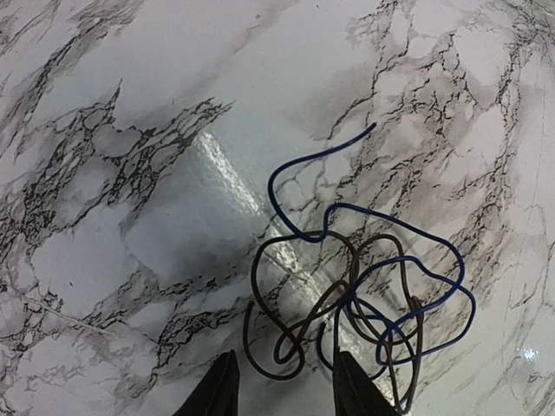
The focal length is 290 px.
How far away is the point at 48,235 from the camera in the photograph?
10.9 centimetres

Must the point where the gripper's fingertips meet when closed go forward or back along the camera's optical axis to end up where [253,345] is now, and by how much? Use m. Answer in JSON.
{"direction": "forward", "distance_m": 0.024}

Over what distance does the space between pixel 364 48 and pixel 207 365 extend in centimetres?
17.2

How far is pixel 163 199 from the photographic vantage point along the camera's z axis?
11.7 cm

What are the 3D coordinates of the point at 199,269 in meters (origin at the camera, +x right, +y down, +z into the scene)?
(-0.035, 0.023, 0.117)

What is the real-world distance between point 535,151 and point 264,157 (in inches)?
7.11

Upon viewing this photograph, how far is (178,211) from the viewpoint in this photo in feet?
0.386

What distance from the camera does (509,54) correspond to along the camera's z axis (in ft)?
0.487

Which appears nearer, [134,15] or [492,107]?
[134,15]

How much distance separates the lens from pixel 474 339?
129 millimetres

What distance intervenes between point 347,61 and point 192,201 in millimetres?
100

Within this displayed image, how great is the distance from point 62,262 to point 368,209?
0.145 meters

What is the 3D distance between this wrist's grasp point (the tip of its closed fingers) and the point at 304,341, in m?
0.028

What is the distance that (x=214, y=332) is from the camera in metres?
0.116

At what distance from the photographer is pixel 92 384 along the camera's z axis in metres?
0.106

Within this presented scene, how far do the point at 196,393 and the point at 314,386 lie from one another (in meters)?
0.072

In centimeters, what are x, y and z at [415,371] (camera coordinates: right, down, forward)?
(6.7, 7.9, 12.2)

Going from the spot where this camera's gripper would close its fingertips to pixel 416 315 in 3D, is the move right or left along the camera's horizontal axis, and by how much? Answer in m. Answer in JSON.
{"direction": "right", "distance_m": 0.063}

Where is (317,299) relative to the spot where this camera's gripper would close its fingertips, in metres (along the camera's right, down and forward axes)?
(0.014, -0.016, 0.028)

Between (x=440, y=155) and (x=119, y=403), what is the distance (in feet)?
0.669

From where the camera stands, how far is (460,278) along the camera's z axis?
0.426ft

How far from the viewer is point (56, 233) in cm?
11.0

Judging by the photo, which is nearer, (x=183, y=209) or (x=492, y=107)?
(x=183, y=209)

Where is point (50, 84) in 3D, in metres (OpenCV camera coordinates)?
(-0.126, -0.070, 0.113)
